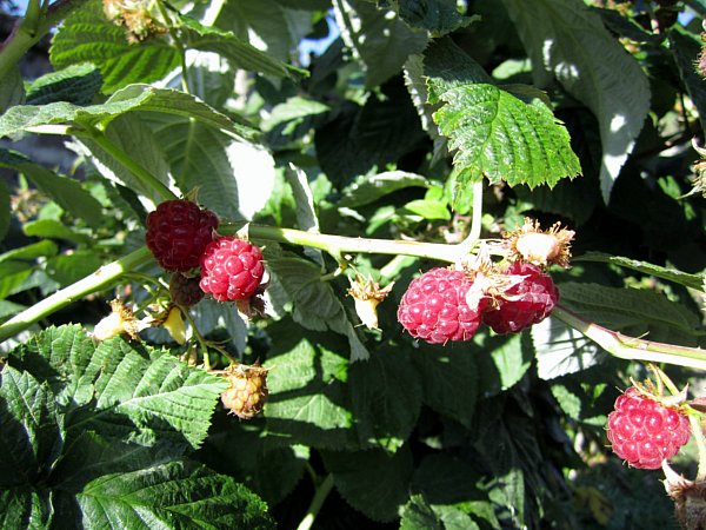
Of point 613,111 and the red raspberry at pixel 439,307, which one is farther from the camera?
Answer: point 613,111
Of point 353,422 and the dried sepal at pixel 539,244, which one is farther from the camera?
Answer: point 353,422
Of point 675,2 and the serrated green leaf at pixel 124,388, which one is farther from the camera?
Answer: point 675,2
